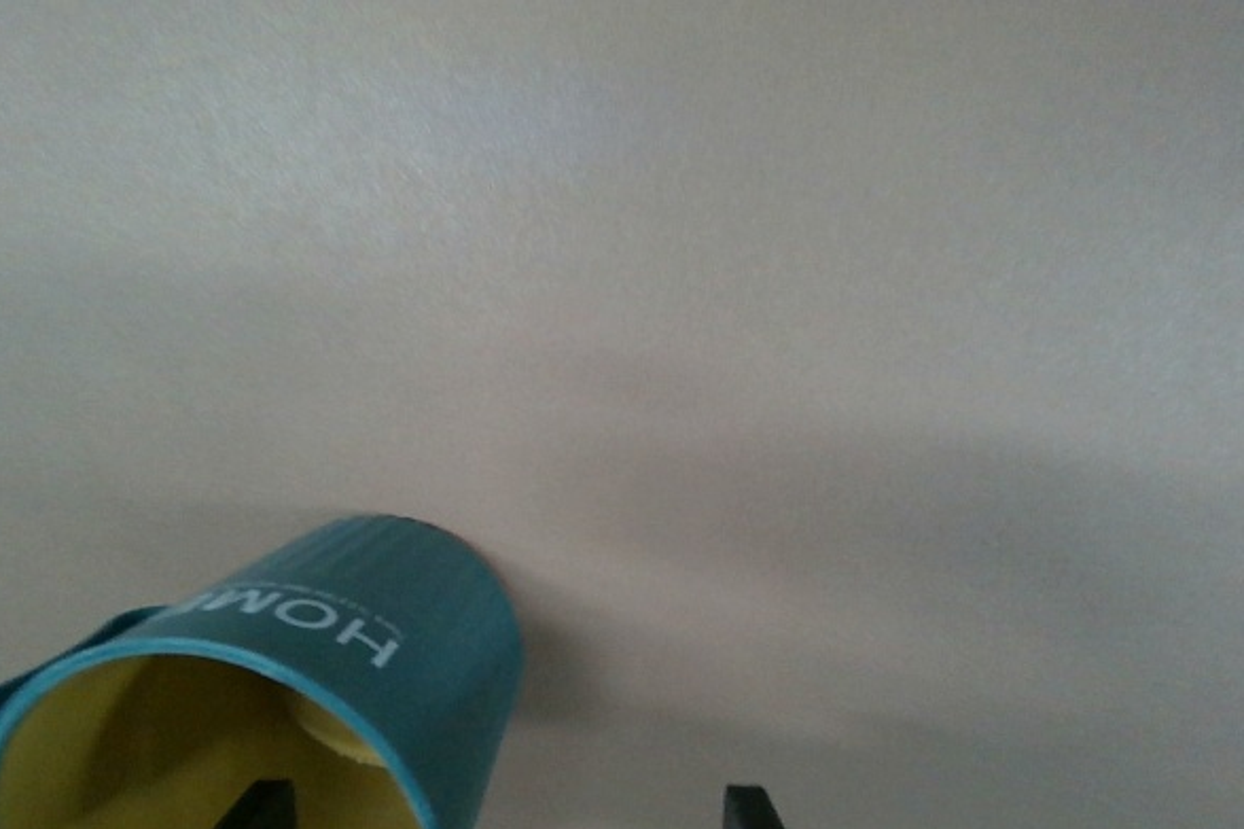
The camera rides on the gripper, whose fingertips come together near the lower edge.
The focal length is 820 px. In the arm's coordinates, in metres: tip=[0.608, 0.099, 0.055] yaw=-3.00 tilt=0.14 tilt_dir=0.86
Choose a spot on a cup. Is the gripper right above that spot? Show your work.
Cup: at (367, 635)
Where the gripper would land: (553, 683)
Gap right in the image: about -0.025 m
Gap up in the image: about 0.040 m
Image right, in the arm's axes = (cos(yaw), sin(yaw)) = (cos(-3.00), sin(-3.00)) = (-0.990, -0.141)
Image up, in the arm's axes = (-sin(yaw), cos(yaw)) = (0.141, -0.990)
Move = gap right * image right + gap up * image up = -0.025 * (-0.990, -0.141) + 0.040 * (0.141, -0.990) = (0.030, -0.036) m
Goal = tip + move = (0.608, 0.099) + (0.030, -0.036) = (0.638, 0.063) m
Distance to move = sqrt(0.030^2 + (-0.036)^2) = 0.047 m
Lined up (within 0.02 m)? 0.047 >= 0.02, so no
